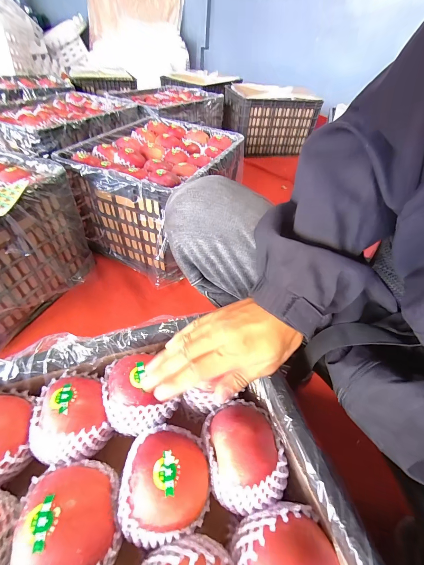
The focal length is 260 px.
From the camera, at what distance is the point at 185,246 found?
31.9cm

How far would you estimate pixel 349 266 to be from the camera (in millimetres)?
244

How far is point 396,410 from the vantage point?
23.4 centimetres

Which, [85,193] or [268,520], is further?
[85,193]

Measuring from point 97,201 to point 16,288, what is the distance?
0.951ft

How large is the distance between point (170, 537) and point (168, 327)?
0.633 ft

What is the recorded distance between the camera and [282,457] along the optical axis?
0.26 metres

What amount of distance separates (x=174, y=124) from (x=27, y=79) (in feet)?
3.57

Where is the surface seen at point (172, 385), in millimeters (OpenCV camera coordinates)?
(-36, 95, 240)

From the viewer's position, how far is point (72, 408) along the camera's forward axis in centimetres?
26.0

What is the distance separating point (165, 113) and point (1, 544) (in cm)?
128.6

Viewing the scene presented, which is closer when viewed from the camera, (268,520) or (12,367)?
(268,520)

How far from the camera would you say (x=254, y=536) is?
215 mm

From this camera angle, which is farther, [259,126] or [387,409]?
[259,126]

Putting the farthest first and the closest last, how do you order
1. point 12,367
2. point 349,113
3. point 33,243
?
point 33,243 > point 349,113 > point 12,367

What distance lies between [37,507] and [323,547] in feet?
0.77

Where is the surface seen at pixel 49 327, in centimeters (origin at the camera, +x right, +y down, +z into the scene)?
(-42.1, 11.6, 67.3)

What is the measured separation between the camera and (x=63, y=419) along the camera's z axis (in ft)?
0.82

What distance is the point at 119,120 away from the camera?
40.62 inches

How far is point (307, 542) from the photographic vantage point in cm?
20.9

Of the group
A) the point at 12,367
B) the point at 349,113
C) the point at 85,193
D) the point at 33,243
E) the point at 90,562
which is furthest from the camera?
the point at 85,193

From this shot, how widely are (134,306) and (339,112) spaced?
1.38m

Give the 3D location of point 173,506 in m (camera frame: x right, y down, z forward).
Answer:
(-0.033, 0.192, 0.223)
